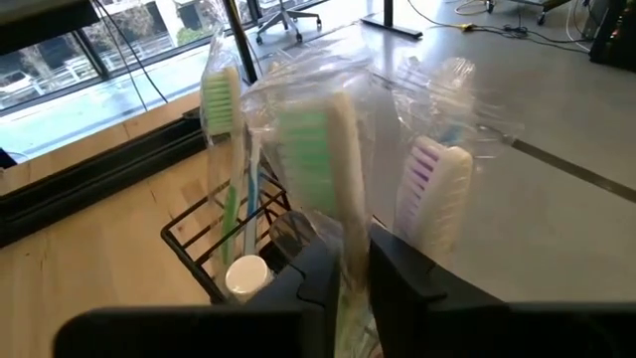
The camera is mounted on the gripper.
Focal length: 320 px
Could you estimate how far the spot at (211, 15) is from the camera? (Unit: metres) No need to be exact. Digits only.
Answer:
3.24
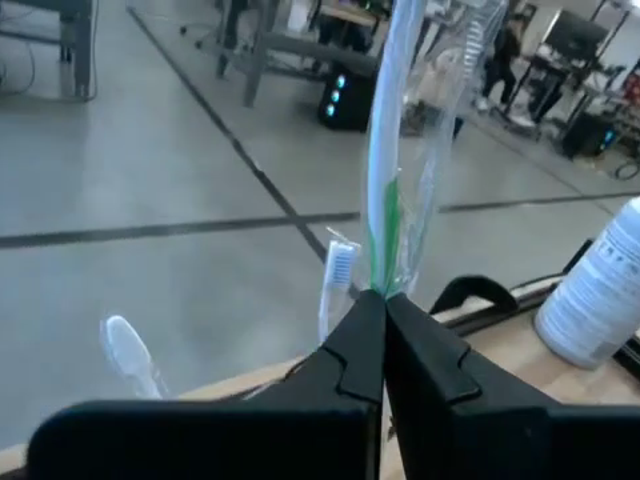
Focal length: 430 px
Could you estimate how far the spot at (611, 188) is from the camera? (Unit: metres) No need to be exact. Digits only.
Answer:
4.67
